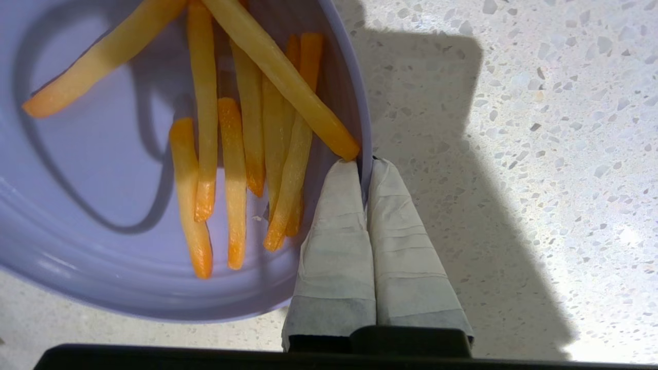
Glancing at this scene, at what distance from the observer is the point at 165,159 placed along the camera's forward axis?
15.6 cm

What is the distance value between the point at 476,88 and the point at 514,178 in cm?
4.8

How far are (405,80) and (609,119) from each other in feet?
0.272

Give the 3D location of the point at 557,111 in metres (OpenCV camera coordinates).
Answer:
(0.090, -0.029, 0.130)

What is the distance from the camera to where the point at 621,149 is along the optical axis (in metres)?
0.136

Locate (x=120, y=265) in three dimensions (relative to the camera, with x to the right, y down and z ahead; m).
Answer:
(-0.117, 0.044, 0.182)

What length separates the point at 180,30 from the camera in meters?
0.127

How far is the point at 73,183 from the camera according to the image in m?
0.163

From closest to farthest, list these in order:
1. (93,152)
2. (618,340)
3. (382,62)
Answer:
(382,62)
(93,152)
(618,340)

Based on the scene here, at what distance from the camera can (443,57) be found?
0.397 ft

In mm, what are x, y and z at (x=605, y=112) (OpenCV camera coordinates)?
(108, -29, 128)

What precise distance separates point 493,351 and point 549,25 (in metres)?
0.198

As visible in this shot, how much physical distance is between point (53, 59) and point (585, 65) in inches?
8.13

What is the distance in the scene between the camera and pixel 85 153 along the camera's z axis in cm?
15.5

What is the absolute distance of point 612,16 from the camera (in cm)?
11.1

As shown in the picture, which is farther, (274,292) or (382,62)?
(274,292)

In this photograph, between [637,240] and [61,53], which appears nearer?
[61,53]

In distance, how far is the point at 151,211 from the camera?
17.1cm

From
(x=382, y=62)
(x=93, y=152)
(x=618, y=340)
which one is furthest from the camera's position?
(x=618, y=340)

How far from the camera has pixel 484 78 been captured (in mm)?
125

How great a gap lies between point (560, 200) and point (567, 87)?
0.177 ft

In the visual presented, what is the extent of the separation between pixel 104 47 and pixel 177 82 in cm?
2.7

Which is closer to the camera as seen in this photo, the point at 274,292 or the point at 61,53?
the point at 61,53
